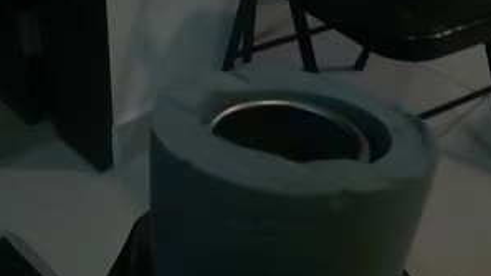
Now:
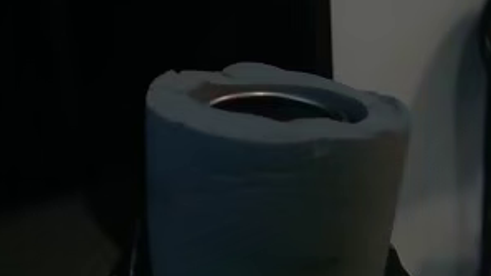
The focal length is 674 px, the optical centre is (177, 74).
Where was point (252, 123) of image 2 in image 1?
on the gripper
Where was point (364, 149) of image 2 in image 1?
on the gripper
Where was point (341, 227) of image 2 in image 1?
on the gripper
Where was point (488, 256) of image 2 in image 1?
[244, 5]
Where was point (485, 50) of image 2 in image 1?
out of view
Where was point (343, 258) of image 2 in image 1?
on the gripper
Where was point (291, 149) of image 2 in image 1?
on the gripper
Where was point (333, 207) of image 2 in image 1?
on the gripper
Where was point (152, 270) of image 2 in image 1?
on the gripper
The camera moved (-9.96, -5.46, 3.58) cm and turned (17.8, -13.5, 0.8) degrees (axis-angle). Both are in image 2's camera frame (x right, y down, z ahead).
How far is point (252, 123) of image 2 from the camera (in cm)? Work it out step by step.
Same point in image 1: it moves with the camera, so can't triangulate
Estimated depth ≈ 6.1 cm
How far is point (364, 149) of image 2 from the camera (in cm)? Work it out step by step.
Same point in image 1: it moves with the camera, so can't triangulate
Estimated depth ≈ 6.0 cm
